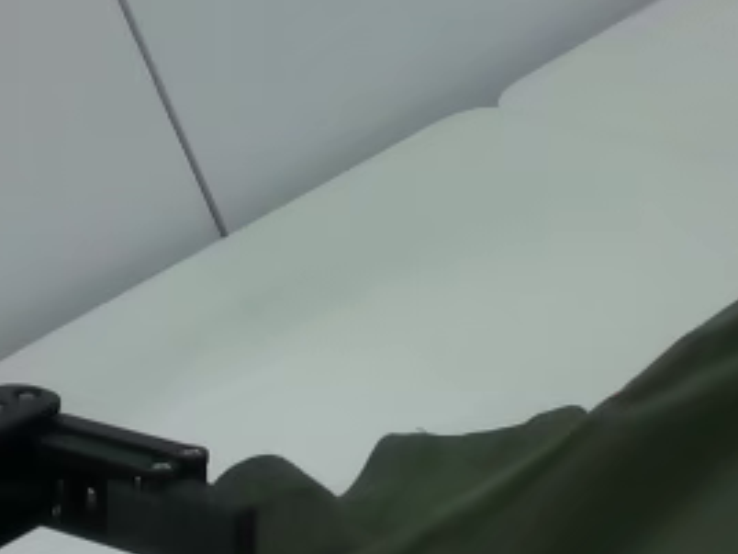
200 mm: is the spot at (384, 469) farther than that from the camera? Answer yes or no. Yes
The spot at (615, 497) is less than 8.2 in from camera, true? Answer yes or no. No
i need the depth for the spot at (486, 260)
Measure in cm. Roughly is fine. About 72 cm
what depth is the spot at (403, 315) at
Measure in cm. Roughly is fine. About 71 cm
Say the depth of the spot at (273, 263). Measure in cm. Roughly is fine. About 82 cm
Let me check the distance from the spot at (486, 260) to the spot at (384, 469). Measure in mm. About 157 mm
